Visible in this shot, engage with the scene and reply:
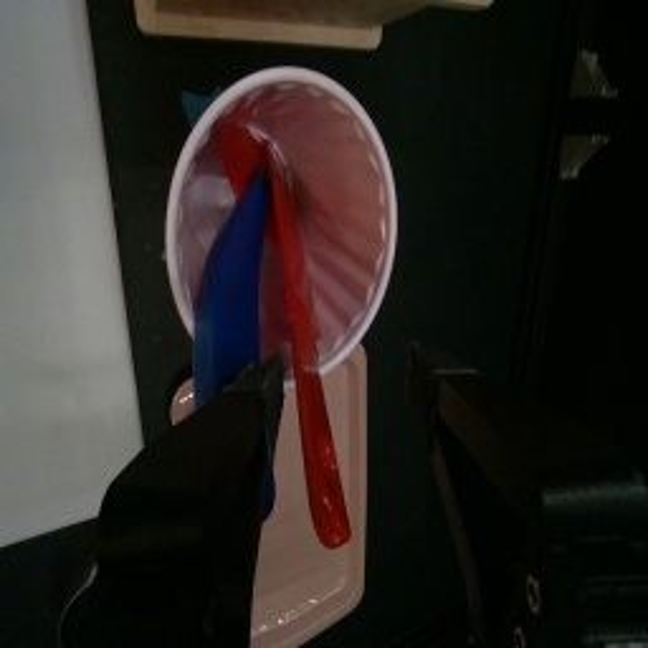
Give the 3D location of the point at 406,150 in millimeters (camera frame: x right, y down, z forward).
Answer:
(63, -103, 313)

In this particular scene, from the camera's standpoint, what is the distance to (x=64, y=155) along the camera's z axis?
0.223 meters

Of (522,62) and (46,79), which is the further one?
(522,62)

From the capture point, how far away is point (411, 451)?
393mm

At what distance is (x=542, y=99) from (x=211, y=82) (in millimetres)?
295

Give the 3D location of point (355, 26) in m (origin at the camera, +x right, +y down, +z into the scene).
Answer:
(0.019, -0.149, 0.263)

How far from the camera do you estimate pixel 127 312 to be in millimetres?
256

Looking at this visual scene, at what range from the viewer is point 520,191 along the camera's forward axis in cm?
37.2

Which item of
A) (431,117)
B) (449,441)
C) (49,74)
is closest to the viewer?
(449,441)

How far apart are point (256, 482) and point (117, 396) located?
0.619 ft

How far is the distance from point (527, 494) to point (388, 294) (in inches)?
10.34

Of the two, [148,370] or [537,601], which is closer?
[537,601]

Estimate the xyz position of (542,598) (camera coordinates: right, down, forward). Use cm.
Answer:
(4.2, 4.0, 7.6)

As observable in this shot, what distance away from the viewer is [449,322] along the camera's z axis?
1.225ft

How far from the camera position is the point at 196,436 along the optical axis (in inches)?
3.56

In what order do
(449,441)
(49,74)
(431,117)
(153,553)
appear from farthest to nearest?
(431,117) → (49,74) → (449,441) → (153,553)

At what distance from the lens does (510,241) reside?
0.381m

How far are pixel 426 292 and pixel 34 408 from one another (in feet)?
0.984

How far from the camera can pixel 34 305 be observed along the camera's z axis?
0.765 ft

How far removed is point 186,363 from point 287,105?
153 mm

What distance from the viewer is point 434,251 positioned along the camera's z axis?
347 mm

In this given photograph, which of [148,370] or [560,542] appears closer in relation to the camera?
[560,542]

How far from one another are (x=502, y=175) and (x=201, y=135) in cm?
30.2
